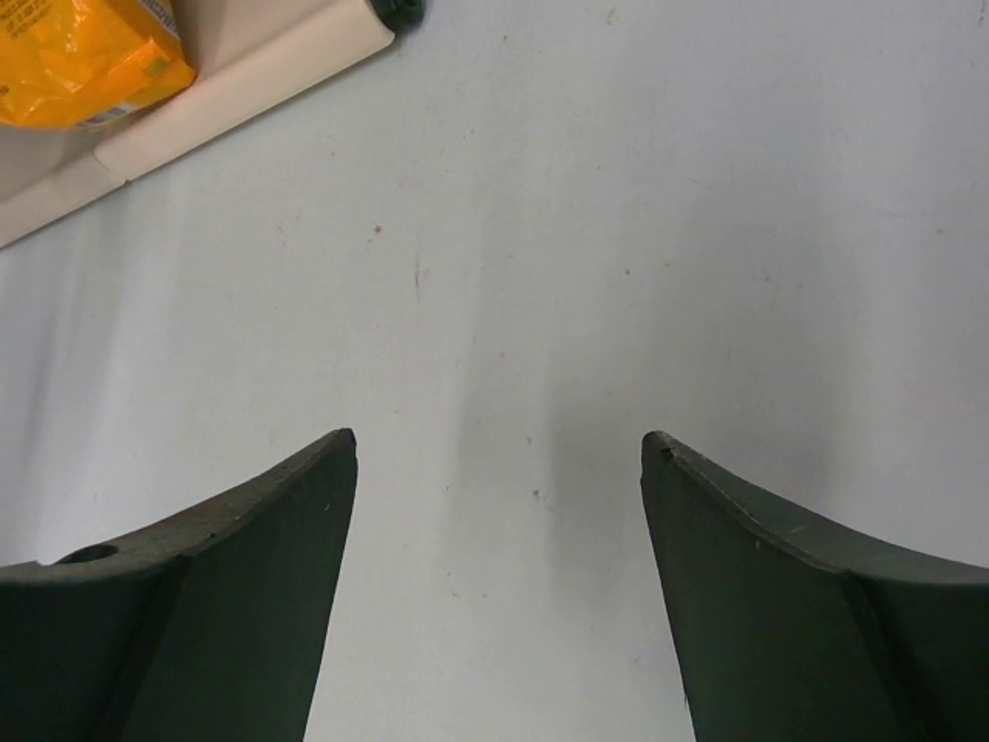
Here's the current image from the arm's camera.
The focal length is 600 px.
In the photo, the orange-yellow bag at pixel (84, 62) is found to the left of the gripper.
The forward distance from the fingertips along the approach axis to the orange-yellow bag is 23.2 cm.
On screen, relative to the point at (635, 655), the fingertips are higher.
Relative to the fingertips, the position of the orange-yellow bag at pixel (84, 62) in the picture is higher.
